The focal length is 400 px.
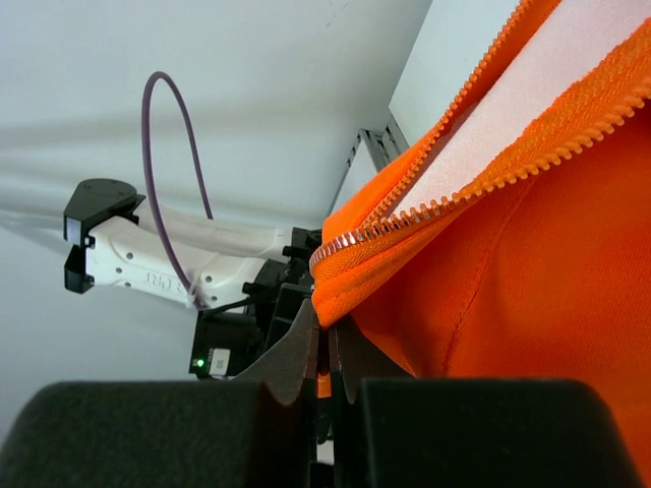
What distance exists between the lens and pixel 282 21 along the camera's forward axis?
0.672m

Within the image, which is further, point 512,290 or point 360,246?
point 512,290

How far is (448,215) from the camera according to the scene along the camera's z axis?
0.101 m

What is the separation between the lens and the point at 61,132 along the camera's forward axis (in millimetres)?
752

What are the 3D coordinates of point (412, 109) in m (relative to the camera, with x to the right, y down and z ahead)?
(0.122, -0.214, 0.611)

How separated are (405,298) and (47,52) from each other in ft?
2.589

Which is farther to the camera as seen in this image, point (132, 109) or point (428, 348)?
point (132, 109)

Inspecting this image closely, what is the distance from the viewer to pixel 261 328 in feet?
1.172

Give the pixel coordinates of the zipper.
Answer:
[407, 215]

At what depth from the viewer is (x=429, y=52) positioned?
58.3 cm

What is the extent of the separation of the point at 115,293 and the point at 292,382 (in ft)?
3.734

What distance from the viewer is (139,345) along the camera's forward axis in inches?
48.03

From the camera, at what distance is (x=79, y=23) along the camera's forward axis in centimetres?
63.8

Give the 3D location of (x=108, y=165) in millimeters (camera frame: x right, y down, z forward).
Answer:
(-459, -172, 811)

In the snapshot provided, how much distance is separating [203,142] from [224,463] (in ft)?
2.783

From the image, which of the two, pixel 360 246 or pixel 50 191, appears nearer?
pixel 360 246

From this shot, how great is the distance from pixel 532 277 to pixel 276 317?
16.5cm

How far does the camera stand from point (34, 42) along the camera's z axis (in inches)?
25.44
